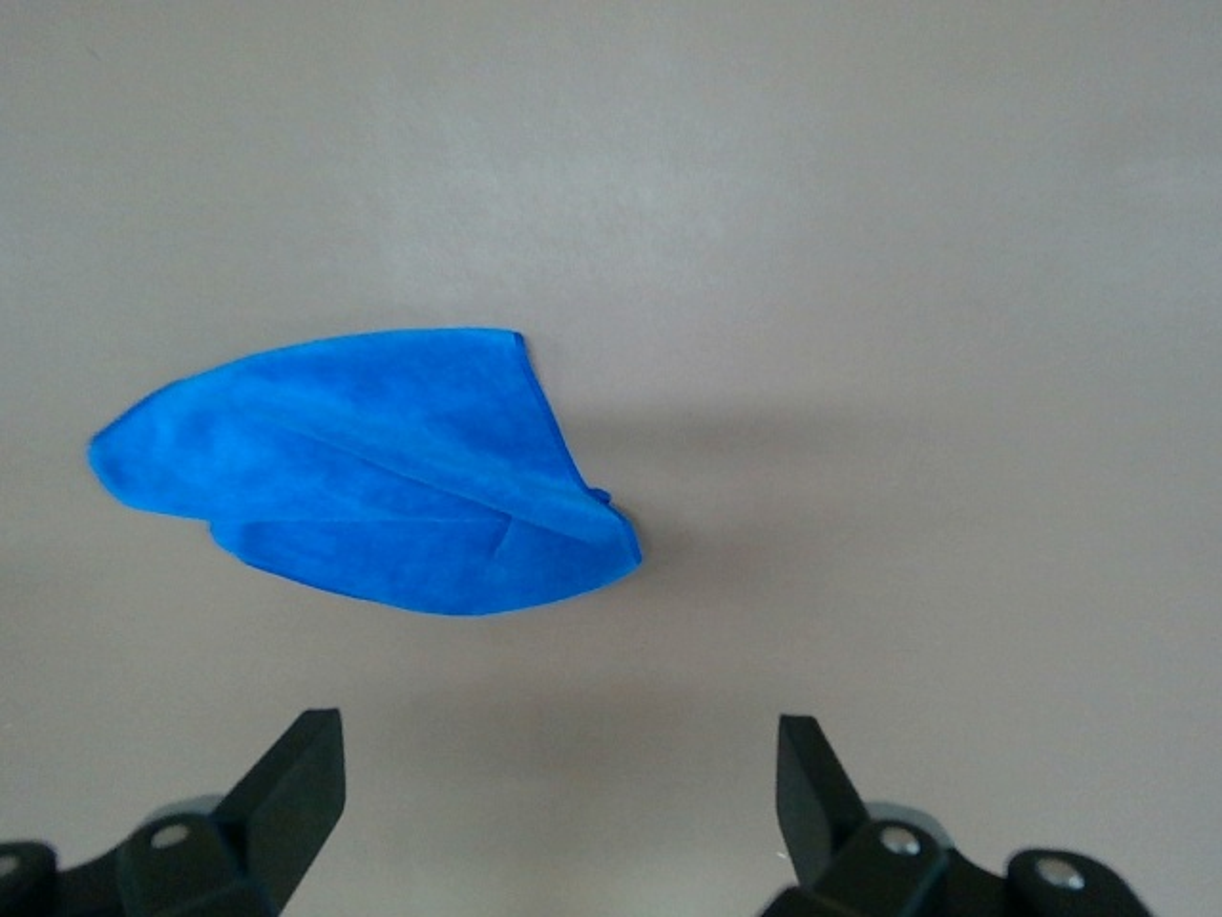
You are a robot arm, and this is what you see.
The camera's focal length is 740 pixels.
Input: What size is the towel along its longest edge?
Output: 30.5 cm.
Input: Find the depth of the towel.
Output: 46.3 cm.
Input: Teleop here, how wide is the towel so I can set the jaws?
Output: 17.2 cm.
